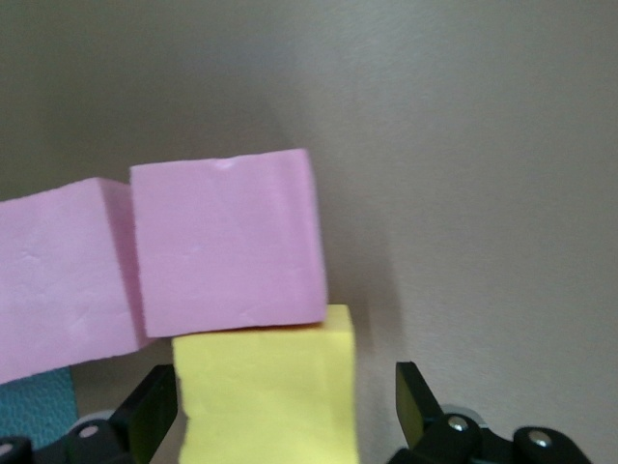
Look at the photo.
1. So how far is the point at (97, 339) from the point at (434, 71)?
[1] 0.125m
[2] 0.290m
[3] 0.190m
[3]
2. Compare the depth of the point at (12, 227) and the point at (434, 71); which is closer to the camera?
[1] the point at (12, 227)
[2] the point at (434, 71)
[1]
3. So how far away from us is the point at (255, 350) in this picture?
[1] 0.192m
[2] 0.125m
[2]
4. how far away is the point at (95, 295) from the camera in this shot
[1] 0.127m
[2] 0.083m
[1]
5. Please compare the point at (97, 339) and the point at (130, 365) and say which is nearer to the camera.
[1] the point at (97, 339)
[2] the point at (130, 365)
[1]
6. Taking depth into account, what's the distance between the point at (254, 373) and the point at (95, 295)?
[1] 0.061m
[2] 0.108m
[1]
